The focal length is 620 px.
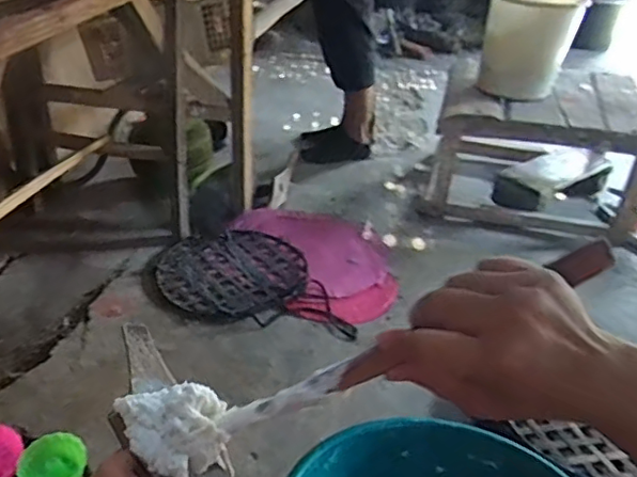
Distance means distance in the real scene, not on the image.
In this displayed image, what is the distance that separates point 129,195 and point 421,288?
98.4 centimetres

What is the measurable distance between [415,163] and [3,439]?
180.4 centimetres

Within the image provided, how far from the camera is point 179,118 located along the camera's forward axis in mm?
1495

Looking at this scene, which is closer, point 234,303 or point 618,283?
point 234,303

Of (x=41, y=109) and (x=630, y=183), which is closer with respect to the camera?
(x=41, y=109)

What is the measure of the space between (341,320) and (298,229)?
13.79 inches

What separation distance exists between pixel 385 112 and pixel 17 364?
1889 millimetres

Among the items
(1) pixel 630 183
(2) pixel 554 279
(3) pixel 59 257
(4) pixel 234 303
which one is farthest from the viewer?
(1) pixel 630 183

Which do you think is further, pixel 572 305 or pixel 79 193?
pixel 79 193

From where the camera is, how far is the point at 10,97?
5.169 ft

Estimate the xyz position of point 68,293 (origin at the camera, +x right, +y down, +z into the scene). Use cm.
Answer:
(-62.3, 13.8, 146.9)

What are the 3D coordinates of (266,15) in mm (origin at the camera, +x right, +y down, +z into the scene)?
(-236, -956, 2715)

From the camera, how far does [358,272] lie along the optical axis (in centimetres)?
156.7

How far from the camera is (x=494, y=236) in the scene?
1805 millimetres

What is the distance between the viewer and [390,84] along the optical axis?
2.862 meters

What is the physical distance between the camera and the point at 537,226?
183.0cm

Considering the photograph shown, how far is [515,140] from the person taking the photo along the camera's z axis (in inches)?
73.53

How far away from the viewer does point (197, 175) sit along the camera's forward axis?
1.870m

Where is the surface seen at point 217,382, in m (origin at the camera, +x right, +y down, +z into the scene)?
(-0.205, 0.289, 1.211)

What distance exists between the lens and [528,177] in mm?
1958

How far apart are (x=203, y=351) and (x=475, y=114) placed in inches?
39.24

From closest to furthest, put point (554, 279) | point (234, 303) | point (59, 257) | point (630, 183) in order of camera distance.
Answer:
point (554, 279)
point (234, 303)
point (59, 257)
point (630, 183)

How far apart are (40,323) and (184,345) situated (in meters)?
0.386
